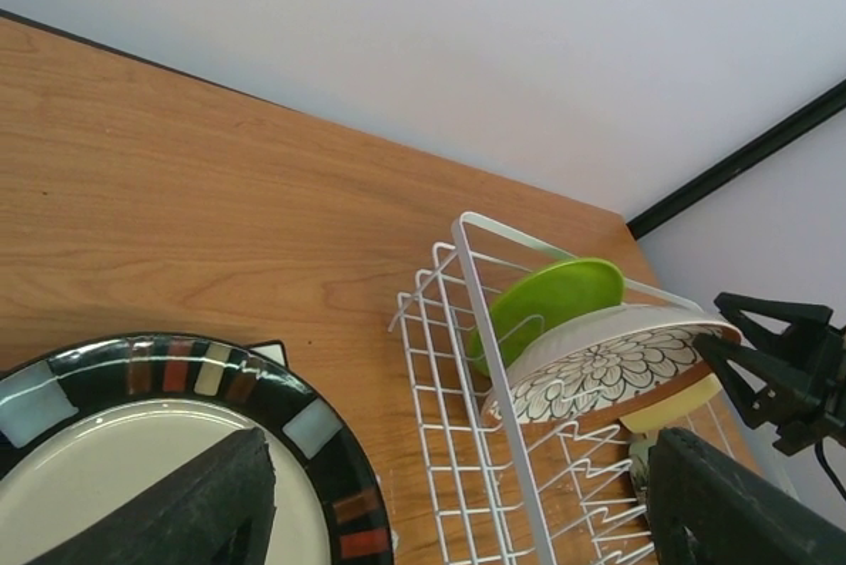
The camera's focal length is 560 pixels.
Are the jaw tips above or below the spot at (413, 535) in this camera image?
above
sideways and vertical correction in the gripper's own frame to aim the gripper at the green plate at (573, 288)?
right by 9.6 centimeters, down by 14.1 centimeters
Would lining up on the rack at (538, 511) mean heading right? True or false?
true
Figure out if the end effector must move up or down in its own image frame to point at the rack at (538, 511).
down
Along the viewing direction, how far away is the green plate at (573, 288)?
45.9 centimeters
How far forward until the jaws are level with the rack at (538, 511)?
14.0 centimeters
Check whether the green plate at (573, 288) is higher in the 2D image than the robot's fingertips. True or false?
true
